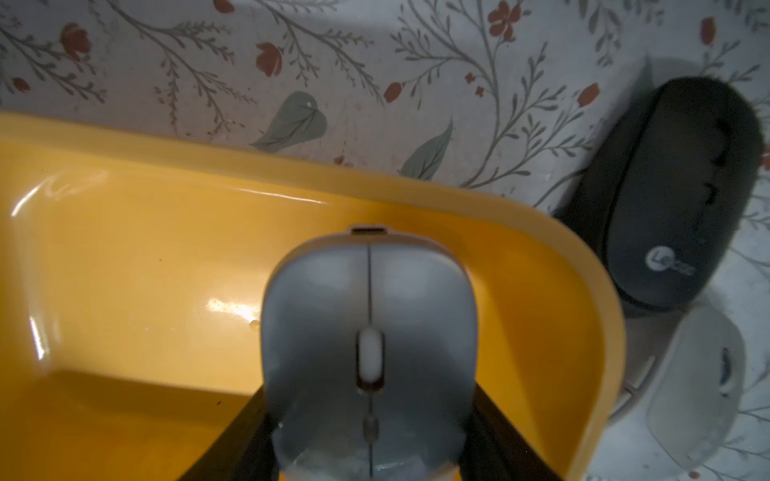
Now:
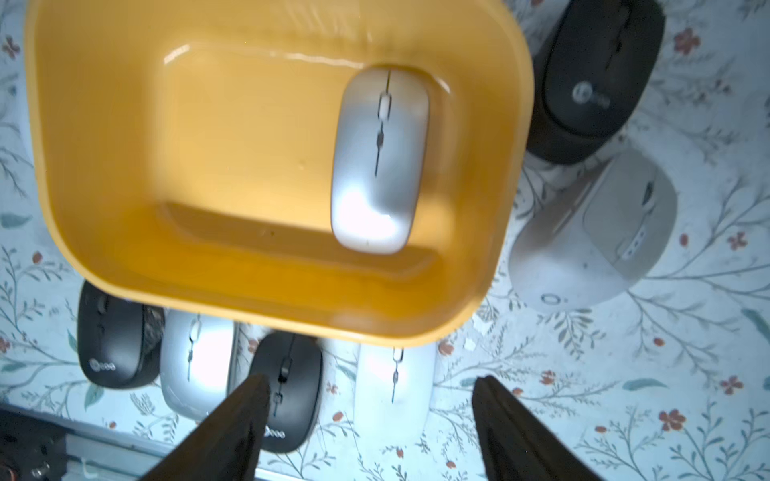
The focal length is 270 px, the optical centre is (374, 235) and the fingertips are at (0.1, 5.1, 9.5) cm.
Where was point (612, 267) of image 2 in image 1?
[679, 467]
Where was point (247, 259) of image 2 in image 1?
[184, 441]
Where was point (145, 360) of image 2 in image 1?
out of view
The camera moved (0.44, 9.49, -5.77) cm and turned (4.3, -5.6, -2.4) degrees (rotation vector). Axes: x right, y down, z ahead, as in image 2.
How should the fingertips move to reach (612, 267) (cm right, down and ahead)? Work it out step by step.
In image 1: (679, 467)
Lens distortion: small
With the camera's turn undone = (679, 467) rotated by (-4.3, 5.6, 2.4) degrees = (764, 557)
Disparity in y = 557 - 267 = 290 px
Pixels from centre = 557 - 235 = 322 px
Depth = (focal length * move down - pixels from centre * move ahead) / disparity = (270 * 9.49 - 322 * (-5.77)) / 290 = (2562.3 - (-1857.94)) / 290 = 4420.24 / 290 = 15.2 cm
Right of the camera = (x - centre x) * depth / focal length = (612 - 374) * 15.2 / 270 = 13.4 cm
Down from the camera = (y - centre y) * depth / focal length = (267 - 235) * 15.2 / 270 = 1.8 cm
From the fingertips = (right, down, depth) - fingertips = (13.4, 1.8, 15.2) - (0.1, 5.1, 9.5) = (13.3, -3.3, 5.7) cm
Between the fingers? no
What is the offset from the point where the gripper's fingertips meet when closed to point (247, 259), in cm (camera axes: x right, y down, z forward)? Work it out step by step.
In image 1: (184, 441)
Lens distortion: small
With the camera's turn undone = (184, 441) rotated by (-4.3, 5.6, 2.4) degrees = (203, 452)
Disparity in y = 452 - 259 = 193 px
Pixels from centre = 452 - 235 = 217 px
Depth = (focal length * move down - pixels from centre * move ahead) / disparity = (270 * 9.49 - 217 * (-5.77)) / 193 = (2562.3 - (-1252.09)) / 193 = 3814.39 / 193 = 19.8 cm
Right of the camera = (x - centre x) * depth / focal length = (247 - 374) * 19.8 / 270 = -9.3 cm
Down from the camera = (y - centre y) * depth / focal length = (259 - 235) * 19.8 / 270 = 1.8 cm
From the fingertips = (right, down, depth) - fingertips = (-9.3, 1.8, 19.8) - (0.1, 5.1, 9.5) = (-9.4, -3.3, 10.3) cm
Between the fingers? no
